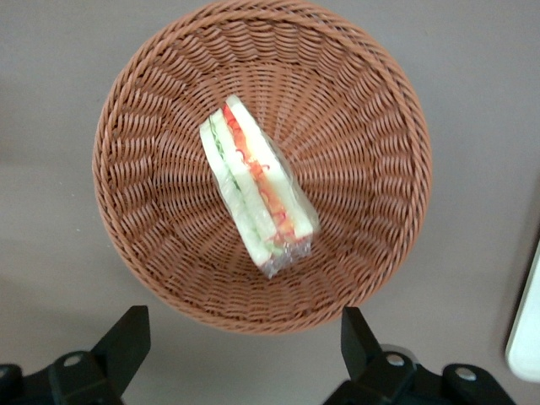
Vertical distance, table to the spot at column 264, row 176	95 millimeters.
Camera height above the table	332 millimeters.
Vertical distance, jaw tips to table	186 millimeters.
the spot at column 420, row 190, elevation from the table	58 millimeters.
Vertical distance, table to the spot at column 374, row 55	55 millimeters.
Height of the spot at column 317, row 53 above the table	28 millimeters.
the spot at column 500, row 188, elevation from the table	0 millimeters.
